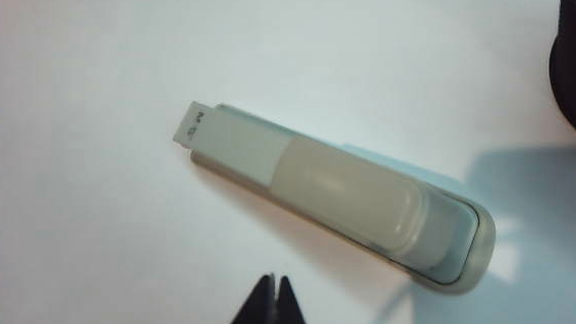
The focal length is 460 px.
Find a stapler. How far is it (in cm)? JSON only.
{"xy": [334, 195], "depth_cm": 16.7}
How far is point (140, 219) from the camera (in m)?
0.27
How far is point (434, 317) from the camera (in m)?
0.19
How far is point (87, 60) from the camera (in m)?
0.35
